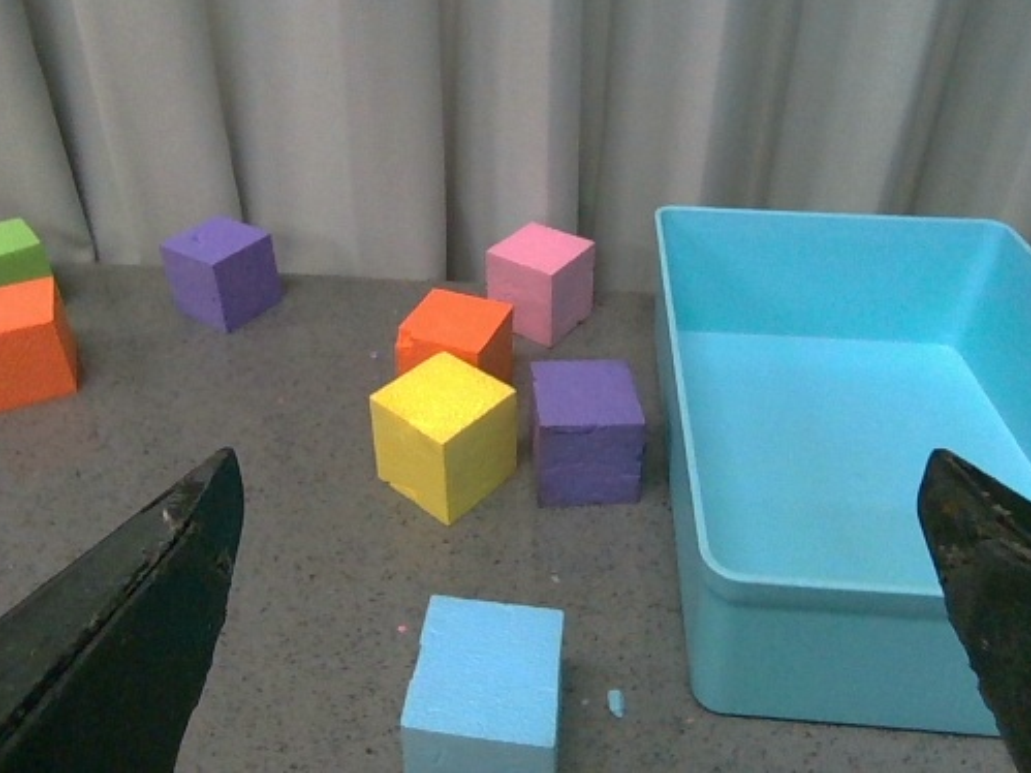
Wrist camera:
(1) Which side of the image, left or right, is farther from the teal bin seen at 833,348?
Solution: Left
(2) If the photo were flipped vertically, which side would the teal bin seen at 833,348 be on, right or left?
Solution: Right
